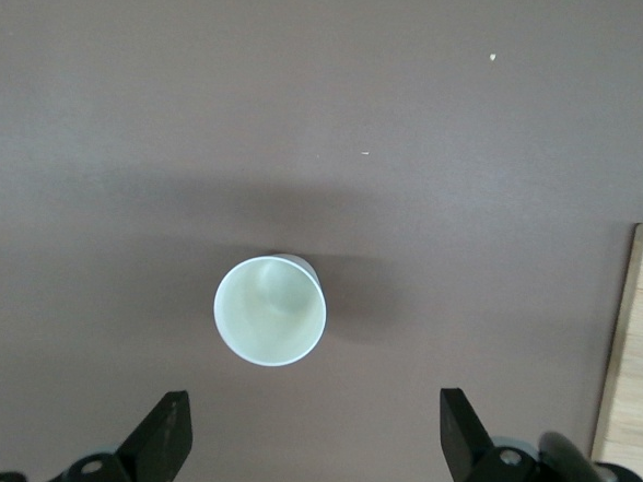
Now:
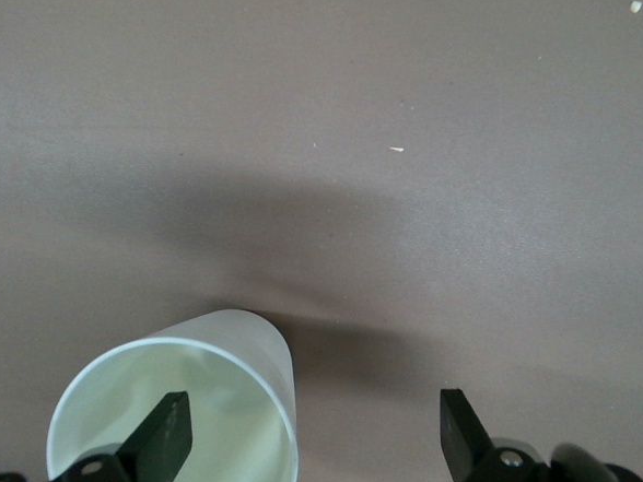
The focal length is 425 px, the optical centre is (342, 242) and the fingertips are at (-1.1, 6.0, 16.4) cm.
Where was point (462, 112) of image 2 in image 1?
[400, 127]
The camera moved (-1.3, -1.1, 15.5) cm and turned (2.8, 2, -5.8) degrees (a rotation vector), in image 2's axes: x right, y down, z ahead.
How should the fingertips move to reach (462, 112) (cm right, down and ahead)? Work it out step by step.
In image 1: (400, 127)
Lens distortion: small
Corrected for the turn = (400, 127) rotated by (-2.8, -2, 5.8) degrees = (394, 155)
Shift in x = 394 - 462 = -68 px
Pixels from centre = 394 - 342 = 52 px
Depth = (focal length · move right - pixels from centre · move ahead) / shift = (425 · (-1.3) - 52 · 15.5) / (-68) = (-552.5 - 806) / (-68) = -1358.5 / (-68) = 20.0 cm
Right of the camera = (x - centre x) · depth / focal length = (462 - 342) · 20.0 / 425 = 5.6 cm
Down from the camera = (y - centre y) · depth / focal length = (112 - 242) · 20.0 / 425 = -6.1 cm
From the fingertips = (right, down, depth) - fingertips = (5.6, -6.1, 20.0) - (-1.1, 6.0, 16.4) = (6.7, -12.1, 3.6) cm
Between the fingers? no
